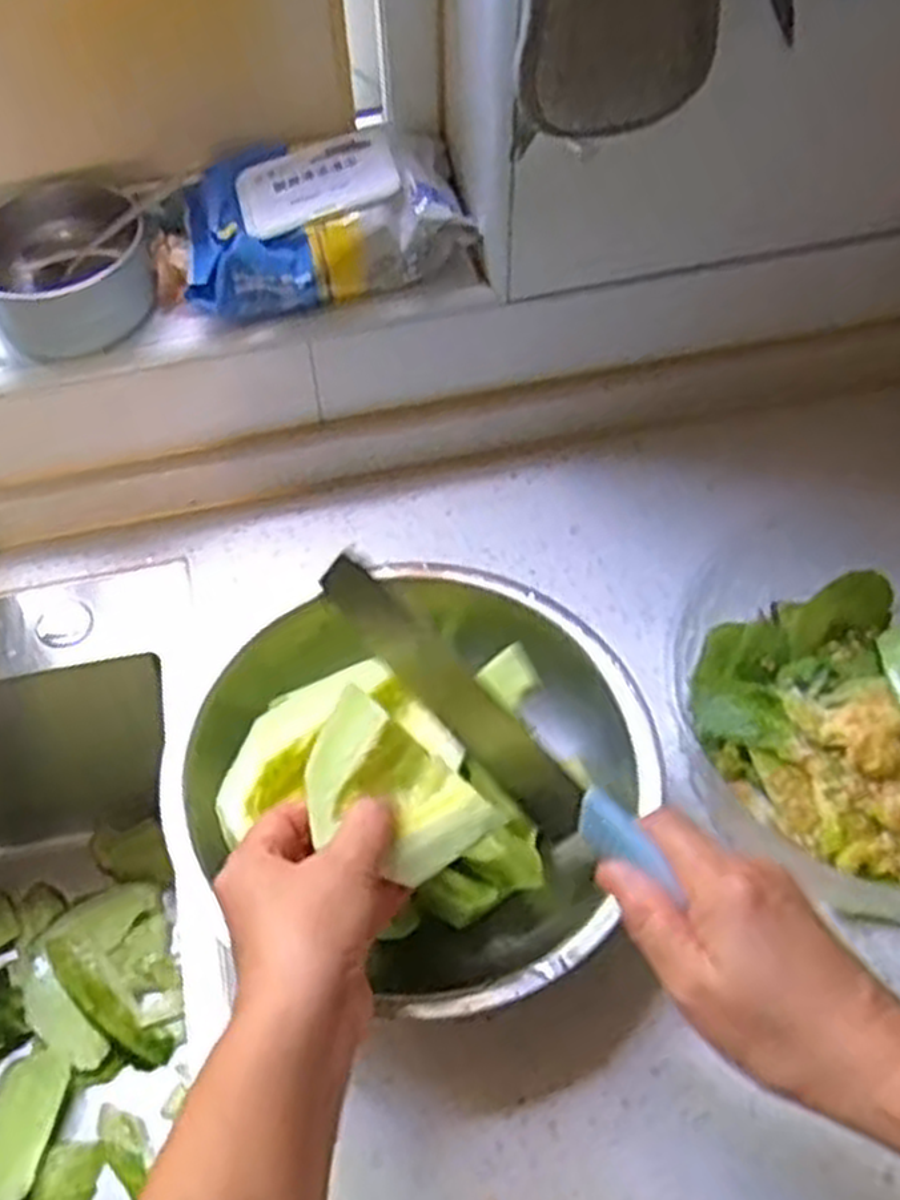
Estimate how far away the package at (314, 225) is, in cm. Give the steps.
Endpoints: (186, 285), (478, 226)
Actual span ≈ 18.6 cm
Apparent span = √((478 − 186)² + (285 − 226)²) = 298 px
Focal length ≈ 1050 px
Distance = focal length × actual span ÷ apparent span = 1050 × 18.6 ÷ 298 = 65.5 cm
